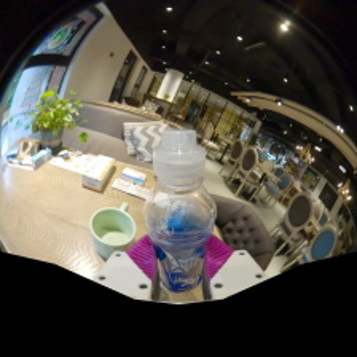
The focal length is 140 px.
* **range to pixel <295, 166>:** 444.3 centimetres
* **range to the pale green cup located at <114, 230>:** 31.5 centimetres
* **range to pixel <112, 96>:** 325.7 centimetres
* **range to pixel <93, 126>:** 126.2 centimetres
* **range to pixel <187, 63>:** 367.5 centimetres
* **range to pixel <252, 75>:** 268.4 centimetres
